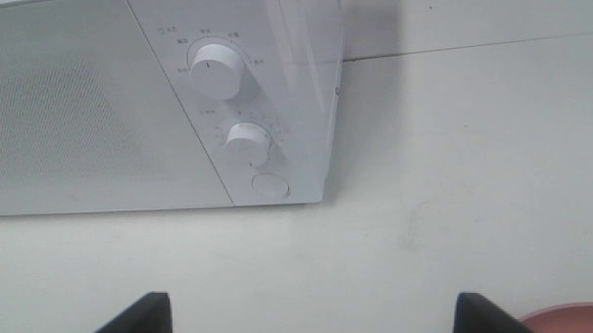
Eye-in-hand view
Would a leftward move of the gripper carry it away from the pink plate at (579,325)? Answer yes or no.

yes

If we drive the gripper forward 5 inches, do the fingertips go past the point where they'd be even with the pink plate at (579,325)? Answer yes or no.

no

